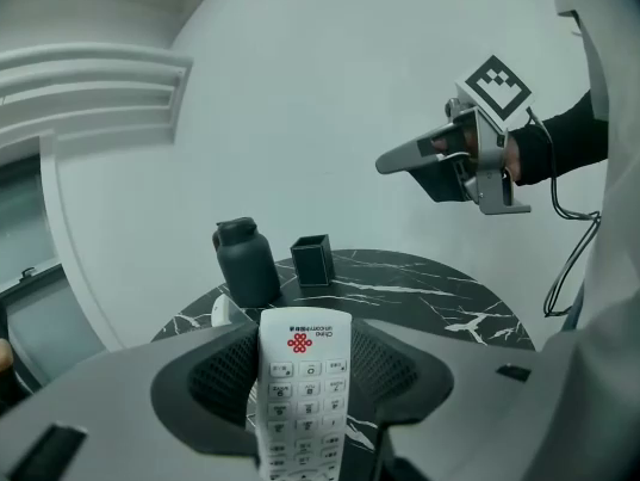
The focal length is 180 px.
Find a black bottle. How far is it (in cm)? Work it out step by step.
Position in the image: (243, 253)
Opposite edges: (222, 270), (272, 255)
Size in the image = sqrt((272 - 222)**2 + (270 - 255)**2) = 52 px
Actual size ~ 12.6 cm
Distance = focal length * actual size / size in the image = 180 * 12.6 / 52 = 43.6 cm
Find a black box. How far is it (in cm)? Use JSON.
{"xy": [312, 256], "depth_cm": 44.9}
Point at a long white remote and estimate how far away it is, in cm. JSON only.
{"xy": [304, 344], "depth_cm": 9.8}
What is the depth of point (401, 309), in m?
0.321
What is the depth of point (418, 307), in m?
0.313
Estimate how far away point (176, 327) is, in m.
0.384
